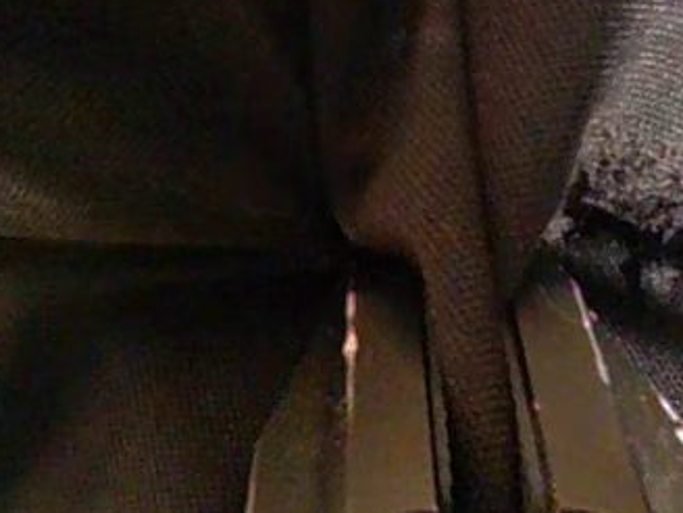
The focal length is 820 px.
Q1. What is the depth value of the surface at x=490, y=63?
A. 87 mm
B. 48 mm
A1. A. 87 mm

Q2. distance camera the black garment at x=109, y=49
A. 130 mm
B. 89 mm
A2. B. 89 mm

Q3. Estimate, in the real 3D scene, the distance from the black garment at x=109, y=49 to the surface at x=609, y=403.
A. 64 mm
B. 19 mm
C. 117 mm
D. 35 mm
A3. A. 64 mm

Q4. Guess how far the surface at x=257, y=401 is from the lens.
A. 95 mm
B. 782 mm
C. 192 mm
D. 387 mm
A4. A. 95 mm

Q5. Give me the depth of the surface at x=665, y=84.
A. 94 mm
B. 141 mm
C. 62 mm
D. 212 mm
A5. A. 94 mm

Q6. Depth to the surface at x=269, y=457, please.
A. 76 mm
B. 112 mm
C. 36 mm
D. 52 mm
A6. A. 76 mm

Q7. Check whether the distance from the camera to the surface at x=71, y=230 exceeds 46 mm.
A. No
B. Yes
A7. B. Yes

